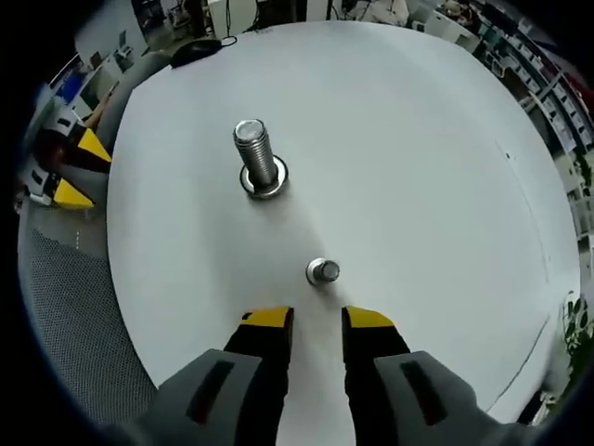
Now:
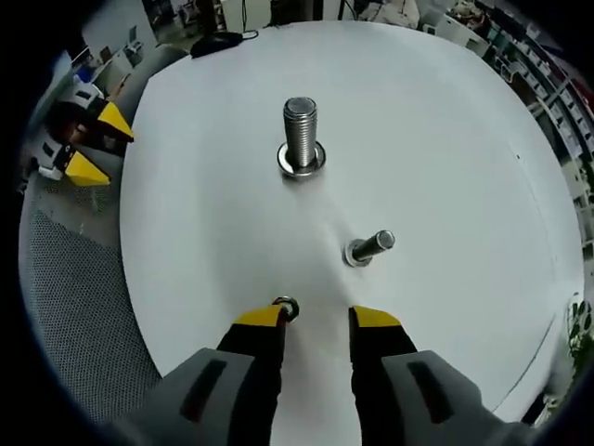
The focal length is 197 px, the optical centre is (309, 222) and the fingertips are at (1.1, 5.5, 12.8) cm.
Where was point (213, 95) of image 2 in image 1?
[189, 108]
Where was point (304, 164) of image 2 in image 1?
[266, 184]
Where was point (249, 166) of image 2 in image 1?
[218, 185]
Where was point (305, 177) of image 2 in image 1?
[269, 196]
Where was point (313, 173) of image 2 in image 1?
[275, 191]
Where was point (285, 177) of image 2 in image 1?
[249, 196]
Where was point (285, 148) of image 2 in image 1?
[246, 169]
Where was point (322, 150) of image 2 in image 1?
[284, 167]
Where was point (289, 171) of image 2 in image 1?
[251, 191]
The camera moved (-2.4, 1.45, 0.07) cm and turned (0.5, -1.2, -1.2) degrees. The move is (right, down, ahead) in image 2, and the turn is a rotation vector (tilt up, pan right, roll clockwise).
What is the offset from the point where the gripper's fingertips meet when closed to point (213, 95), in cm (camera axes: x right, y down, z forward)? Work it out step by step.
Match in image 1: (189, 108)
Lens distortion: too large to triangulate
Depth by eye ≈ 19.0 cm
Right of the camera ≈ -12.3 cm
Down from the camera ≈ -16.3 cm
Offset = (right, down, depth) - fingertips = (-12.3, -16.3, 19.0) - (1.1, 5.5, 12.8) = (-13.4, -21.8, 6.2) cm
Between the fingers? no
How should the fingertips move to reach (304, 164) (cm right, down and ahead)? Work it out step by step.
Match in image 1: (266, 184)
Lens distortion: small
With the camera's turn undone = (266, 184) rotated by (-0.5, 1.2, 1.2) degrees = (271, 185)
Shift in x = 271 - 304 = -33 px
Pixels from centre = 271 - 309 = -38 px
Depth = (focal length · move right - pixels from centre · move ahead) / shift = (197 · (-2.4) - (-38) · 0.07) / (-33) = (-472.8 - (-2.66)) / (-33) = -470.14 / (-33) = 14.2 cm
Right of the camera = (x - centre x) · depth / focal length = (304 - 309) · 14.2 / 197 = -0.4 cm
Down from the camera = (y - centre y) · depth / focal length = (164 - 222) · 14.2 / 197 = -4.2 cm
Offset = (right, down, depth) - fingertips = (-0.4, -4.2, 14.2) - (1.1, 5.5, 12.8) = (-1.5, -9.7, 1.4) cm
Between the fingers? no
